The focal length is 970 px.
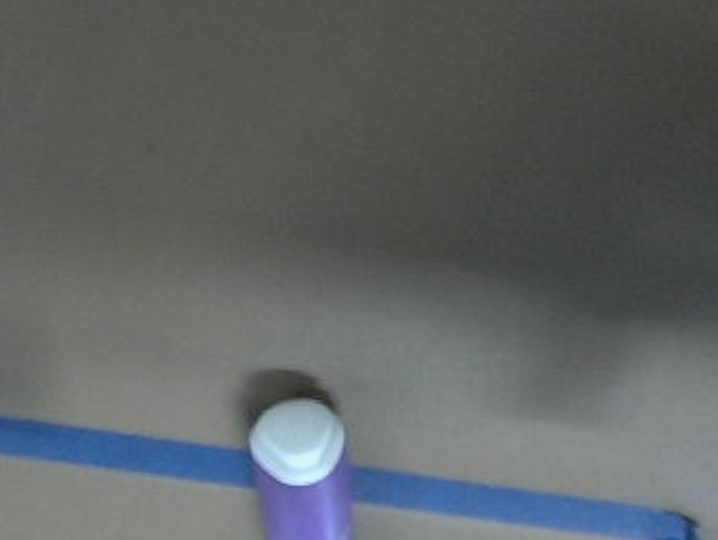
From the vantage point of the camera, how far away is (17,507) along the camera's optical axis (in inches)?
7.07

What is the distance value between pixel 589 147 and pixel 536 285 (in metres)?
0.03

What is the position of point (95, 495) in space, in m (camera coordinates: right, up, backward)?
(-0.049, -0.042, -0.178)

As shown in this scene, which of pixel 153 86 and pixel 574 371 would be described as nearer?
pixel 153 86

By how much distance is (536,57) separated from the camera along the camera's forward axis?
12.5cm

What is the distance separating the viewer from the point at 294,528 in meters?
0.17

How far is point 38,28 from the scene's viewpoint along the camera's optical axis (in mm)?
118

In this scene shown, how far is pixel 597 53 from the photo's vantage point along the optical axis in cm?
12.6

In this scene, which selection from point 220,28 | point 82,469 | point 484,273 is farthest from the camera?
point 82,469

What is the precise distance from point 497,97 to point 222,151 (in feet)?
0.12

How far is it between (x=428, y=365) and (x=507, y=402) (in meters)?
0.02

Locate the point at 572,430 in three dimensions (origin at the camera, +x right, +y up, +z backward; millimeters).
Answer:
(37, -28, -173)

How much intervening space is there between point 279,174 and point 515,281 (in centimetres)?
4.1

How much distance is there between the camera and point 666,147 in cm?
13.6

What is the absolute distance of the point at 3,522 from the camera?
18.2 centimetres

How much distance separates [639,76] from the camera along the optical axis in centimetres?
12.8

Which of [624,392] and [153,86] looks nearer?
[153,86]

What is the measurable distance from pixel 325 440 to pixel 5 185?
0.214ft

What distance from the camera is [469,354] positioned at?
16.0 centimetres

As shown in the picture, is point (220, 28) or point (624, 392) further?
point (624, 392)

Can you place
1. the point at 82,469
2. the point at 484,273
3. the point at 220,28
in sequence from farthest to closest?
the point at 82,469, the point at 484,273, the point at 220,28

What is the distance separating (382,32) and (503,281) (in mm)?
47

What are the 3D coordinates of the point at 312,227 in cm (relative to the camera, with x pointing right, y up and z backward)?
(-0.7, 0.6, -14.1)
